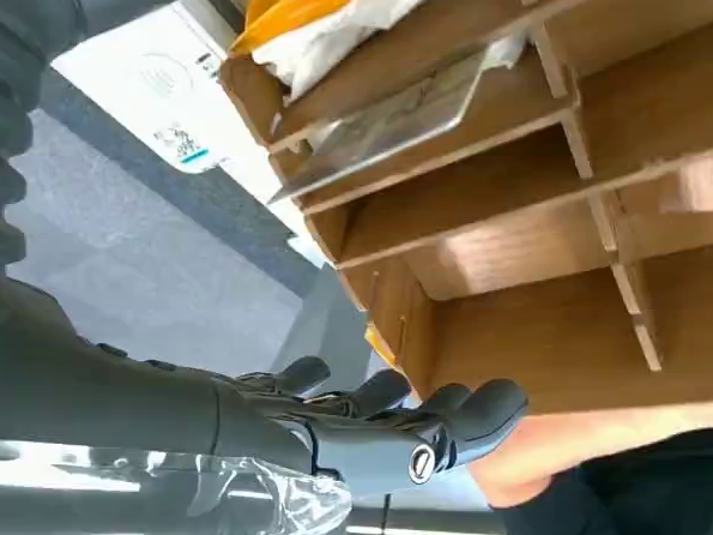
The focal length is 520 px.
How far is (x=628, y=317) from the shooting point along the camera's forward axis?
0.208m

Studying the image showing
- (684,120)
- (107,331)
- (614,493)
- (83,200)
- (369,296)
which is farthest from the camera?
(107,331)

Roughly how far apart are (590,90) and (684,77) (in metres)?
0.030

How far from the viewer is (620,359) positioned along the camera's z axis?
201 millimetres

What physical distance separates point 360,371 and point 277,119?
4.263 feet

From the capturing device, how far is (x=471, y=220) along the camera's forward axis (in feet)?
0.592

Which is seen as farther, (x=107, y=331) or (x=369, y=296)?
(x=107, y=331)

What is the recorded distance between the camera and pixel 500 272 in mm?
243

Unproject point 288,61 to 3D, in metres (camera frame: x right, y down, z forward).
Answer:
(-0.025, -0.076, 0.194)

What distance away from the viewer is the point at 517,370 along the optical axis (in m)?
0.224

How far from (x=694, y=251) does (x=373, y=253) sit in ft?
0.431

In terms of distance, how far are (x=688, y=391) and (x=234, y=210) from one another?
156.2 centimetres

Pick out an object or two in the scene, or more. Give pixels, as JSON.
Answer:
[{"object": "card", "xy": [394, 122]}]

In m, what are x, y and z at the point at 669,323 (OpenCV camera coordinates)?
(0.122, 0.022, 0.197)

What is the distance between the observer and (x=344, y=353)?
4.655ft

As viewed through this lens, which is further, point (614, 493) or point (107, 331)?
point (107, 331)

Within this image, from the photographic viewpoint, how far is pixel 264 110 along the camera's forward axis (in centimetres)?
19.4

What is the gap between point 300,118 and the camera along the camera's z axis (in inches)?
7.42
